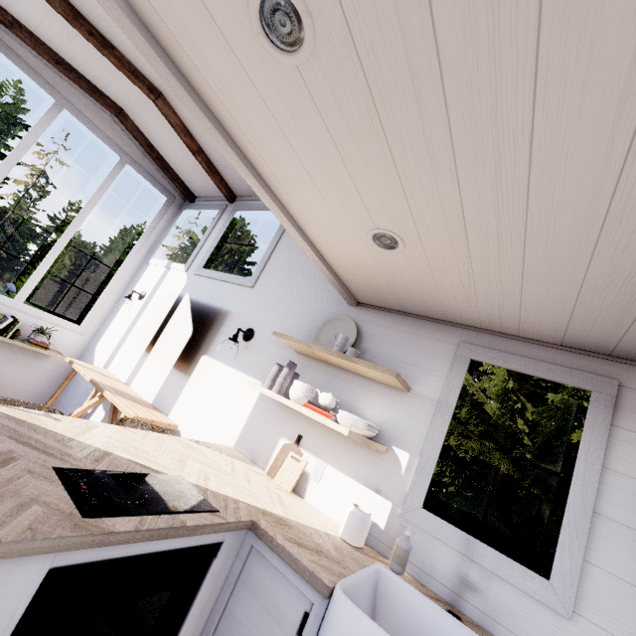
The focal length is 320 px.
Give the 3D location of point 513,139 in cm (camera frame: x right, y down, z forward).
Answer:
(58, -53, 94)

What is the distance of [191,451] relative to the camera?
6.84ft

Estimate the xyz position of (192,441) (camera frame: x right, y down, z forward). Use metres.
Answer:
(-0.91, 0.90, 2.31)

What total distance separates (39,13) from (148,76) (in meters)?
1.02

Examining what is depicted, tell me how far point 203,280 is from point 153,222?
5.94 ft

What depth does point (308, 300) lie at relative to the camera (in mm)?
3021

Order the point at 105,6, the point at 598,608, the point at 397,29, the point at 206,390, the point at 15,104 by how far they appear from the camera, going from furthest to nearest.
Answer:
1. the point at 15,104
2. the point at 206,390
3. the point at 598,608
4. the point at 105,6
5. the point at 397,29

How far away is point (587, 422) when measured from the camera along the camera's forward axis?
1.68 metres

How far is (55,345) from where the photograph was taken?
433 cm

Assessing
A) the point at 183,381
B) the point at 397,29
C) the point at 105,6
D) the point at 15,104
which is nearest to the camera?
the point at 397,29

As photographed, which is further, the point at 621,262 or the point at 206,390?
the point at 206,390

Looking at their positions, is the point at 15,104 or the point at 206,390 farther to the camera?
the point at 15,104

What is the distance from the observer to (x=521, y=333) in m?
1.99

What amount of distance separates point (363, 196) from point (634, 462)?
6.05 ft

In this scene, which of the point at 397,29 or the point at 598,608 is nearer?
the point at 397,29

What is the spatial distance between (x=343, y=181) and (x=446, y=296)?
100cm

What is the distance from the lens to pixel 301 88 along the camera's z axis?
109cm

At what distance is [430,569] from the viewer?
1.73m

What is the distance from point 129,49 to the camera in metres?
3.06

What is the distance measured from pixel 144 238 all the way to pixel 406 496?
497 centimetres

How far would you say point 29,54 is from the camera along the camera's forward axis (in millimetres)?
3580

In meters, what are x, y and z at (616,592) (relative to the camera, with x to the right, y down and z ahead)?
(1.32, 1.21, 1.40)

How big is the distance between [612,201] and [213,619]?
2.25 m
